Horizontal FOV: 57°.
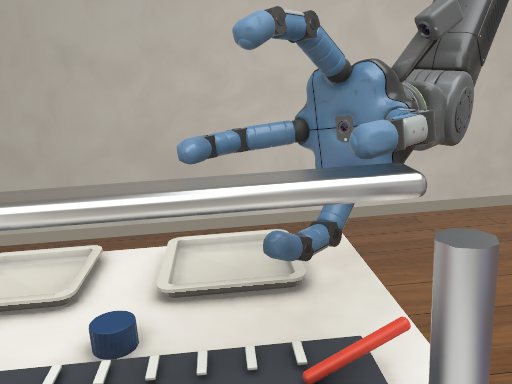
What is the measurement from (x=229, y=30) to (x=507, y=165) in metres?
2.29

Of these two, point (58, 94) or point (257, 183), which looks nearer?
point (257, 183)

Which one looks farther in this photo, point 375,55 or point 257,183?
point 375,55

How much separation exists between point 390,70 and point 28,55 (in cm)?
326.7

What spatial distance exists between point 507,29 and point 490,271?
3728mm

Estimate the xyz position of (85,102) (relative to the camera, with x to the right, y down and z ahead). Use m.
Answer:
(-1.151, -0.604, 3.179)

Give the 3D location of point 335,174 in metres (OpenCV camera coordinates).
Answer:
(0.040, -0.009, 0.238)

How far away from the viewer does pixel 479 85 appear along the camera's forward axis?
3.38 metres

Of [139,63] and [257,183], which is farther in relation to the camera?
[139,63]

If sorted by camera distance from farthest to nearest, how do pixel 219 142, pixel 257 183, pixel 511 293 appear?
1. pixel 511 293
2. pixel 219 142
3. pixel 257 183

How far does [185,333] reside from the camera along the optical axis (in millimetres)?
483

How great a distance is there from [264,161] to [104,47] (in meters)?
1.32

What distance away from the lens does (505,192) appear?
3.60 m

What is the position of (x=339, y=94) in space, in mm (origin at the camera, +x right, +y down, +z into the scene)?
(62, -72, 349)

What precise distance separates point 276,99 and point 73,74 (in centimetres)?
137.0

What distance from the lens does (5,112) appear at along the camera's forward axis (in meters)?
3.15

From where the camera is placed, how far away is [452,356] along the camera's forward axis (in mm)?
184

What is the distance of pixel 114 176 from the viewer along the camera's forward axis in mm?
3318

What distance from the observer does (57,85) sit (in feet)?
10.29

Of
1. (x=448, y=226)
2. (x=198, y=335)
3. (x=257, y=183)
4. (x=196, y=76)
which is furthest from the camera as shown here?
(x=196, y=76)

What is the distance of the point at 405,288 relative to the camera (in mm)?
2221

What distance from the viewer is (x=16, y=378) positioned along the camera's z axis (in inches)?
15.13

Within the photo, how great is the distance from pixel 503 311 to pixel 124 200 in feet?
6.97
